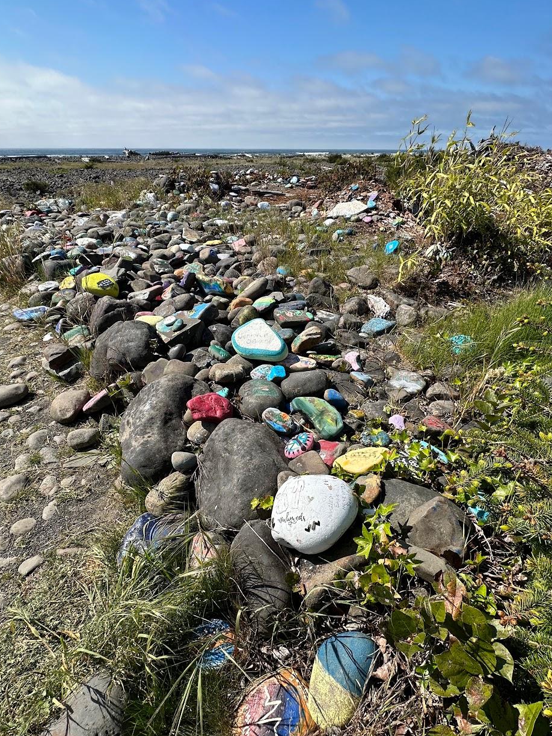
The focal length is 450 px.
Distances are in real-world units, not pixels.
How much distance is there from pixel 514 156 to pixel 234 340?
18.0 feet

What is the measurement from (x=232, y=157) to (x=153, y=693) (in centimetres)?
4298

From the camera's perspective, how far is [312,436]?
250 cm

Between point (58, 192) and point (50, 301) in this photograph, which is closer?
point (50, 301)

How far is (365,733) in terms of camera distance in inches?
54.1

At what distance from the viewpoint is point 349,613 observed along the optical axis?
5.64 feet

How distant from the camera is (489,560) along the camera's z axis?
172cm

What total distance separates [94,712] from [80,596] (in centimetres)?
60

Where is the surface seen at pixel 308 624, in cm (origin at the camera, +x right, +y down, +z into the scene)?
(13, 104, 172)

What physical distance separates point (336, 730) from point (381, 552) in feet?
2.07

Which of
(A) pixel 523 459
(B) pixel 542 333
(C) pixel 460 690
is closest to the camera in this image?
(C) pixel 460 690

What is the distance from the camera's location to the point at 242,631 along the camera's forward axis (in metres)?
1.74

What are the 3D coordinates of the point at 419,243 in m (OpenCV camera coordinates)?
(1.59, -1.35, 5.00)

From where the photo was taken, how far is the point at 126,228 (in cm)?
630

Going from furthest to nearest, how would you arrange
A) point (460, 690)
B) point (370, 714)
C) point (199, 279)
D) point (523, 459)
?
1. point (199, 279)
2. point (523, 459)
3. point (370, 714)
4. point (460, 690)

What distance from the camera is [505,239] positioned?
445 centimetres

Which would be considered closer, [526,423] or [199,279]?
[526,423]

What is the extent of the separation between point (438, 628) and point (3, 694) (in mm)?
1620

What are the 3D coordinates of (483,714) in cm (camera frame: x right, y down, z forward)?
(57, 95, 111)

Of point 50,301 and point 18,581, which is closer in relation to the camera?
point 18,581

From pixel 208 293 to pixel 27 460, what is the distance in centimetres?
197

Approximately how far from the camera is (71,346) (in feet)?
13.0

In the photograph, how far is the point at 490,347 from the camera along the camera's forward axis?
121 inches
